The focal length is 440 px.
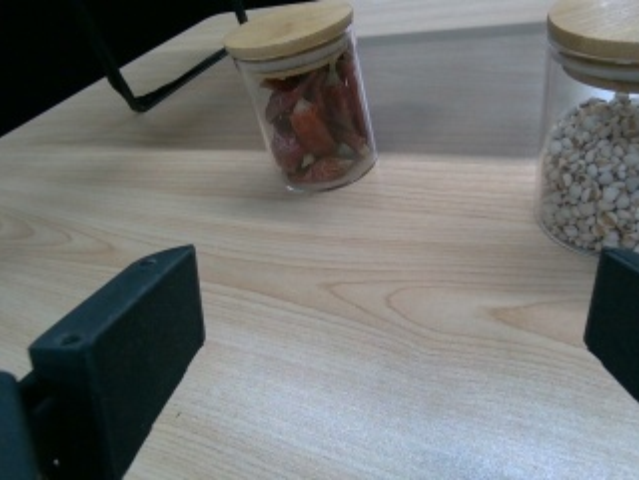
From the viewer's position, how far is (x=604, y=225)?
158 mm

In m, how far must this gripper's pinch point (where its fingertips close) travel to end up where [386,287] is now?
0.08

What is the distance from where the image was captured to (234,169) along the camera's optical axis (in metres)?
0.31

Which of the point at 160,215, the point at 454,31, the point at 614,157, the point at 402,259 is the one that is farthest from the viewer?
the point at 454,31

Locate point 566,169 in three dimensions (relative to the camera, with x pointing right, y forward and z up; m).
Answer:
(0.095, 0.160, 0.027)

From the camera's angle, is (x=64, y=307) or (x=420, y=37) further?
(x=420, y=37)

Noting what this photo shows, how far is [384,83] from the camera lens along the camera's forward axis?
36.8 centimetres

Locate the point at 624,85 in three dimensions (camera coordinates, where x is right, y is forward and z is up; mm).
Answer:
(97, 130, 50)

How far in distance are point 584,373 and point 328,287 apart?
0.11 metres

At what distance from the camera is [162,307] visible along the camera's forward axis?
82mm

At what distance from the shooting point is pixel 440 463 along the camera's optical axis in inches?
5.09

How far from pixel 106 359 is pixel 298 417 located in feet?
0.33

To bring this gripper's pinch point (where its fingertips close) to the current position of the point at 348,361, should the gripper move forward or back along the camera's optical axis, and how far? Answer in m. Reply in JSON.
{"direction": "forward", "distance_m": 0.055}

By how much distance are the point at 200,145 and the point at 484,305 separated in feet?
0.88

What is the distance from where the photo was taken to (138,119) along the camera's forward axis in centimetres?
44.8

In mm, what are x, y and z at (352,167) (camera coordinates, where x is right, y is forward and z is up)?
(20, 255, 43)

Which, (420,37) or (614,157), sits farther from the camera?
(420,37)

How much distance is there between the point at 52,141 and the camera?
45.3 centimetres

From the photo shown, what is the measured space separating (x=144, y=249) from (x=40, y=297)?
5.8 centimetres

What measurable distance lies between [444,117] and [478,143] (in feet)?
0.15

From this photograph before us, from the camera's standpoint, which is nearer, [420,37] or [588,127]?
[588,127]

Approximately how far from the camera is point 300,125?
23.7 cm

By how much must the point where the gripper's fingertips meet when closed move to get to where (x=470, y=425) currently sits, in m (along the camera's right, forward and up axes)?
(0.030, 0.024, -0.053)

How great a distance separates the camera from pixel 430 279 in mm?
187

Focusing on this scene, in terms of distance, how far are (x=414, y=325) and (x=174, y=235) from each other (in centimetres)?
15.9

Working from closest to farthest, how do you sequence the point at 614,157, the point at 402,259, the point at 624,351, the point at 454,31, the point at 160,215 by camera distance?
the point at 624,351 → the point at 614,157 → the point at 402,259 → the point at 160,215 → the point at 454,31

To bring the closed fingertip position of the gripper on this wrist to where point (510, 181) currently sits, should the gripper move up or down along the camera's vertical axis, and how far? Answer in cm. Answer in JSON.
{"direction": "up", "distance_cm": 3.8}
